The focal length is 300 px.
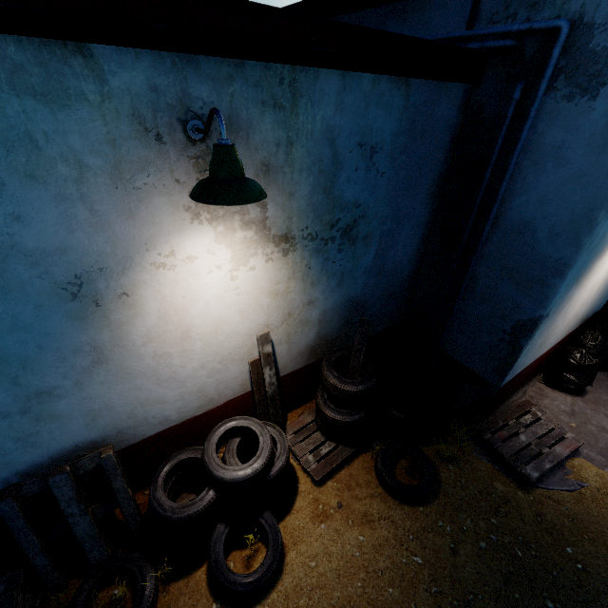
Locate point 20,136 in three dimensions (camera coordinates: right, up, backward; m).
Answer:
(-1.50, 0.89, -1.61)

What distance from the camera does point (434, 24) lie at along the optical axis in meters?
3.38

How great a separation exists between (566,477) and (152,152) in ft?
18.5

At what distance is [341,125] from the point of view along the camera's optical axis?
2615 millimetres

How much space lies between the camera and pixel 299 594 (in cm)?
281

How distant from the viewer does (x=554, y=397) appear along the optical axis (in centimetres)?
488

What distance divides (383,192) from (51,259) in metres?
2.96

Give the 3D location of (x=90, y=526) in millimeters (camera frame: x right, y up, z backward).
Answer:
(-1927, -2012, -2746)

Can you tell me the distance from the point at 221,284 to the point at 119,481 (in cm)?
204

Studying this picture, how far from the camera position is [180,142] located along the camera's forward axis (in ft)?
6.63

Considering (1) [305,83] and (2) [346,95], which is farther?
(2) [346,95]

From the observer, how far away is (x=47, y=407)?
2.41m

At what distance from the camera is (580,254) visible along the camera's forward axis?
2.91 m

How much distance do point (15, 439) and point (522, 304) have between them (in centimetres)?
497

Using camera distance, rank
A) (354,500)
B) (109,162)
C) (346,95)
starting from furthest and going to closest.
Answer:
(354,500)
(346,95)
(109,162)

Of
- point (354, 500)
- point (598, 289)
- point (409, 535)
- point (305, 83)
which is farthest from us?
point (598, 289)

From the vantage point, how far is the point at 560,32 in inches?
98.2

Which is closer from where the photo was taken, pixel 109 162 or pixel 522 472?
pixel 109 162

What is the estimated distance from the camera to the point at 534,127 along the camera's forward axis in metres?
2.91

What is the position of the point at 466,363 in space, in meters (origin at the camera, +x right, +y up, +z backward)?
(2.28, -0.83, -4.26)

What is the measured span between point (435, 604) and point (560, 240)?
11.9 ft

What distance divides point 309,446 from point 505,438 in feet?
9.12

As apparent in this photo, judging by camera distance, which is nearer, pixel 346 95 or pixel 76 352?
pixel 76 352
